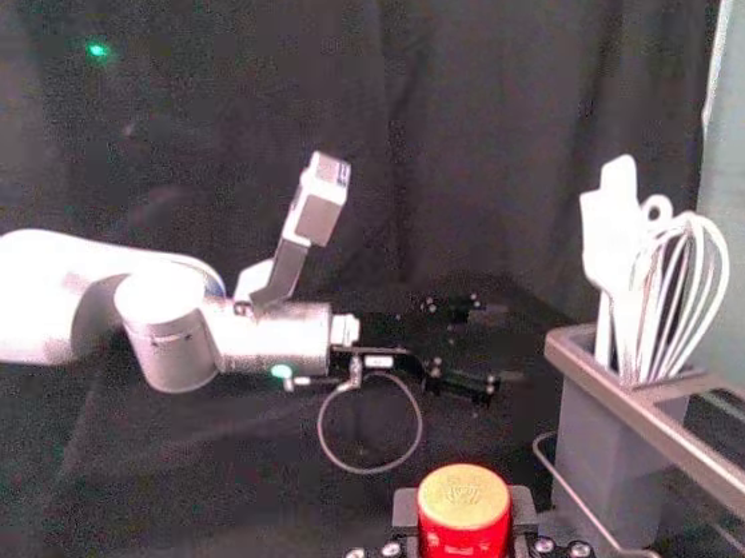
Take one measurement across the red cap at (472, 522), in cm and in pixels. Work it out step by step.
Actual size ≈ 2.5 cm
Edge pixels: (418, 522), (512, 522)
Size in the image = 512 − 418 = 94 px
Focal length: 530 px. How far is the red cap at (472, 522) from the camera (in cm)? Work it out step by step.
Distance from the camera = focal length × actual size ÷ size in the image = 530 × 2.5 ÷ 94 = 14.1 cm
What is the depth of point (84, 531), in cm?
38.6
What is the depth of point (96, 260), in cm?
38.9
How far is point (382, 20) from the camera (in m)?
0.707
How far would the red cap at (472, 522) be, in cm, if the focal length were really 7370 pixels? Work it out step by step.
Distance from the camera = focal length × actual size ÷ size in the image = 7370 × 2.5 ÷ 94 = 196.0 cm
